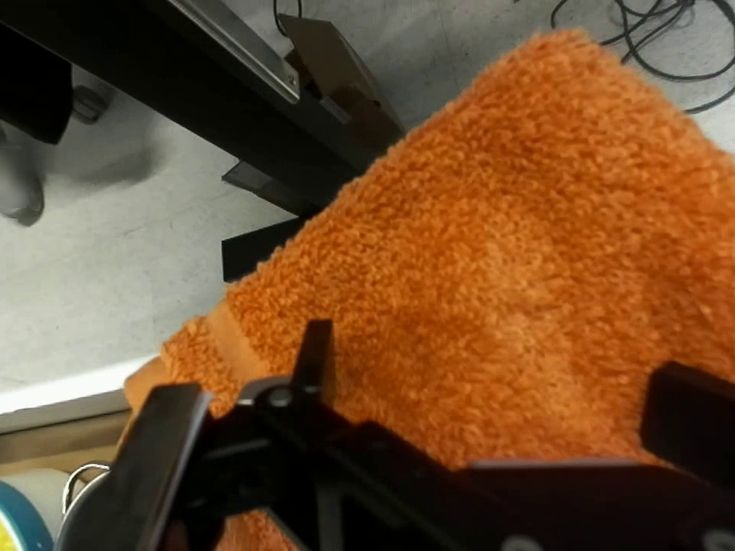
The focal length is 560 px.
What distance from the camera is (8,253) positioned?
1207 millimetres

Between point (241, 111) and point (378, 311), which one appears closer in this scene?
point (378, 311)

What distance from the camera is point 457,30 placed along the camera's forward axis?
2.745ft

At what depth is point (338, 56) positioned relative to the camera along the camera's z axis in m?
0.723

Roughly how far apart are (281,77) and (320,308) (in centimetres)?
16.3

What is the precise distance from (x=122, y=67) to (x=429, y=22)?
0.605m

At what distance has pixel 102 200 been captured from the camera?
3.641ft

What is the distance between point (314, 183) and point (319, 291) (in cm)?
46.3

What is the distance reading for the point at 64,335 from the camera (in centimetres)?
108.6

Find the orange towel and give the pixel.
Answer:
[521, 230]

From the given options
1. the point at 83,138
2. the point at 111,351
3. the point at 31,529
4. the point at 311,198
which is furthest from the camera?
the point at 83,138

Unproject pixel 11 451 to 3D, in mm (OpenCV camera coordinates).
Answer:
(-224, 111, 366)

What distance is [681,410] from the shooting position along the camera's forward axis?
0.389ft

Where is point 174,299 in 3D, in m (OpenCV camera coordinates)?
(-0.329, 0.041, 0.982)

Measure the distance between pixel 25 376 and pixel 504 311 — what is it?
120.9 centimetres

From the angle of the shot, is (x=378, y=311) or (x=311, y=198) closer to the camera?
(x=378, y=311)

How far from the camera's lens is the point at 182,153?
1.036 metres

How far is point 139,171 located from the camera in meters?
1.079
